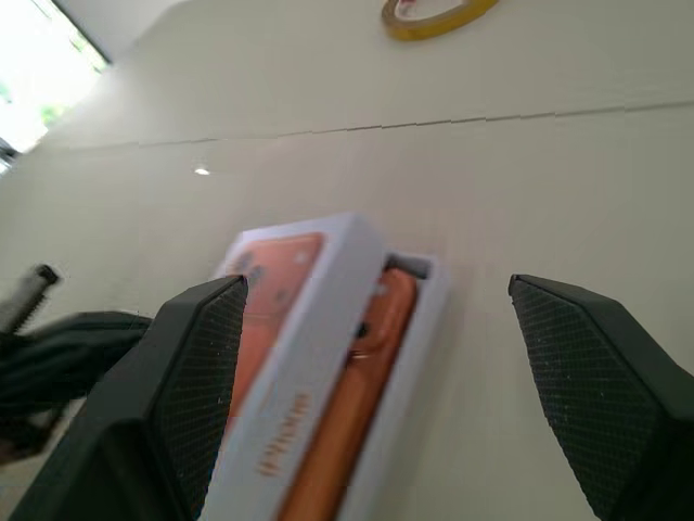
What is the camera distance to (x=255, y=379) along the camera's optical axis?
0.532 feet

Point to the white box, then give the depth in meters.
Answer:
(418, 309), 0.175 meters

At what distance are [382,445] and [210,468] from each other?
0.097 meters

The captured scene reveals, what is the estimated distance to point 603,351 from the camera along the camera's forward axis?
0.223 ft

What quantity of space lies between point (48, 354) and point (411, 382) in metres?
0.148

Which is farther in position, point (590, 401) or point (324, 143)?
point (324, 143)

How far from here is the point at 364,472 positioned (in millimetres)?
152

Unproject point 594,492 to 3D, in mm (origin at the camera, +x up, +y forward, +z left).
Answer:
(-39, 71, -42)

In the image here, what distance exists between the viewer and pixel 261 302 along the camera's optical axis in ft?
0.630

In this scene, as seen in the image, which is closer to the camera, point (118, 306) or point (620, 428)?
point (620, 428)

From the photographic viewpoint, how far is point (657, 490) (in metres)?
0.060

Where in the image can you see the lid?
(306,294)

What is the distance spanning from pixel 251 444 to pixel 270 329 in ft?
0.150

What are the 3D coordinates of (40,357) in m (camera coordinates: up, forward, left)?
(-0.040, 0.173, 0.123)

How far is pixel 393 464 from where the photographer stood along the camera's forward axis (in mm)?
156

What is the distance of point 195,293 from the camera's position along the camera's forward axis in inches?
3.28

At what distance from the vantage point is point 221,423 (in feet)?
0.262

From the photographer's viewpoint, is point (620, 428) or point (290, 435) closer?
point (620, 428)

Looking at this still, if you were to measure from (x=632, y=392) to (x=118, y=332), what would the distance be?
0.177m

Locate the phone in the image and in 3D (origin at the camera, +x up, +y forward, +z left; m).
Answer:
[363,359], at (-0.039, 0.167, -0.009)
